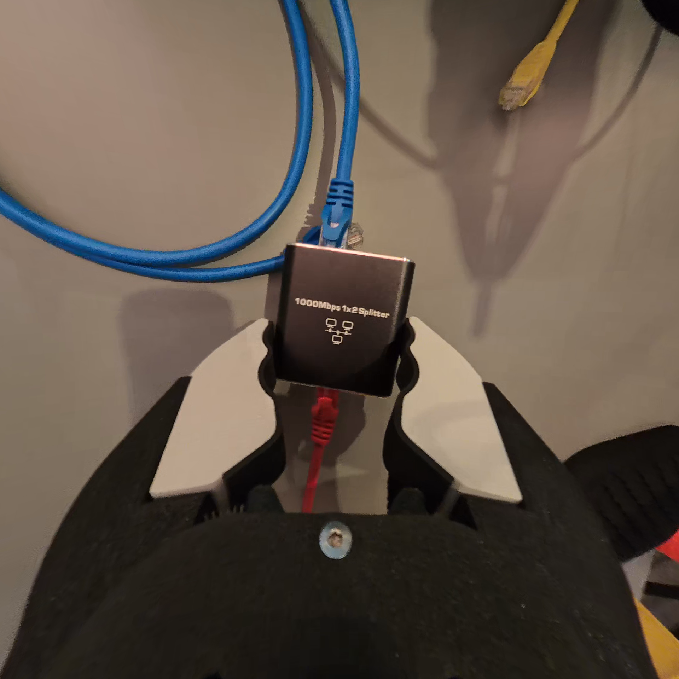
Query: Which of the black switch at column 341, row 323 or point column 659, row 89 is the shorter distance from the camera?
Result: the black switch at column 341, row 323
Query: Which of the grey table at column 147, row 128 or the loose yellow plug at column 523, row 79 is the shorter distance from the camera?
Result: the grey table
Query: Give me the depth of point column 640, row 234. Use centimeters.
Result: approximately 20.6 cm
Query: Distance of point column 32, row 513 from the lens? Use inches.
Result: approximately 5.4 in
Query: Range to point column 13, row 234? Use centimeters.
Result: approximately 11.3 cm
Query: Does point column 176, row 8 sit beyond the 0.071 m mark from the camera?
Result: yep
